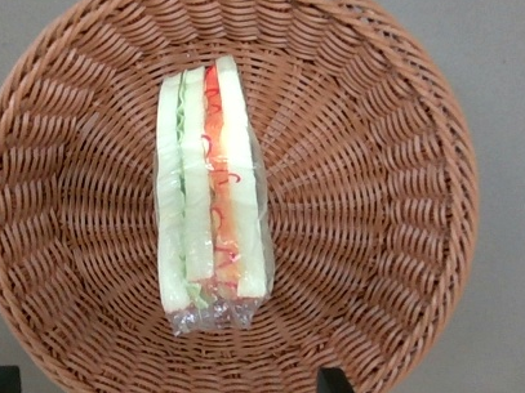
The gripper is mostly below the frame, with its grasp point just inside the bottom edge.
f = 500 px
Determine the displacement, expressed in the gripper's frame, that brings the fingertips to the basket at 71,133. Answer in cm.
Left by 7.6 cm, up by 7.8 cm, forward by 17.6 cm.

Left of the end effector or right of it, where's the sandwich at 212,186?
Right.

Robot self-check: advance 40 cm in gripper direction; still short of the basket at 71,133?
No.

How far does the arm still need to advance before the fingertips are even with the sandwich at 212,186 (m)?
0.085 m.

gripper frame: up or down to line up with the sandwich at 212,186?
Up.

